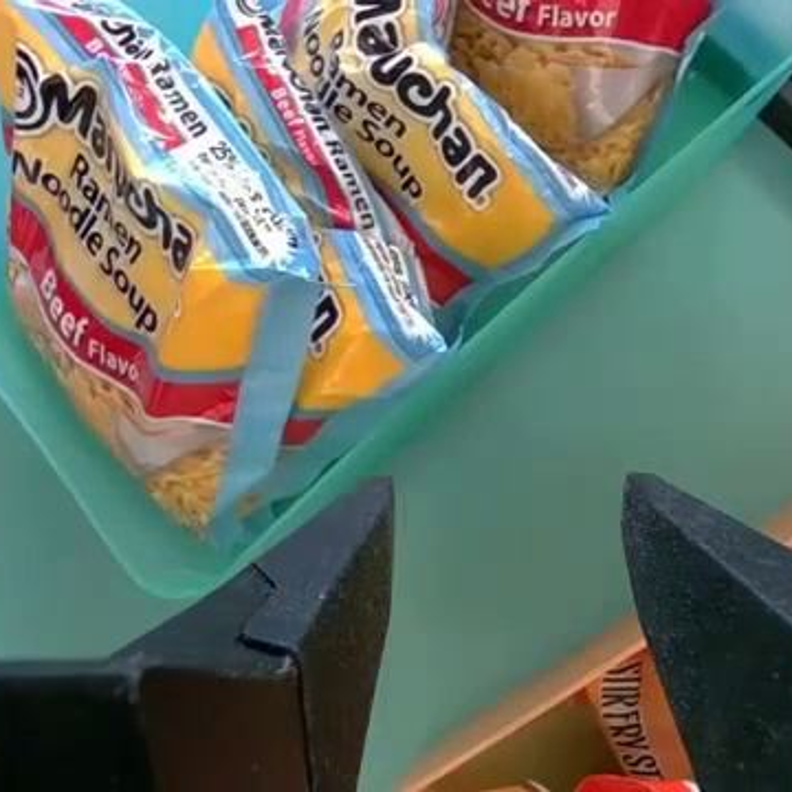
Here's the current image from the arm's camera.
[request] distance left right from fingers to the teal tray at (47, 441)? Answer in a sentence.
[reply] Seen from the wrist camera, the teal tray at (47, 441) is offset from the fingertips by 12.4 centimetres to the left.
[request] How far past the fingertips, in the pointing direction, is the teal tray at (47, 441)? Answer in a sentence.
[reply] Looking down the gripper's axis, the fingertips are behind the teal tray at (47, 441) by 8.7 centimetres.
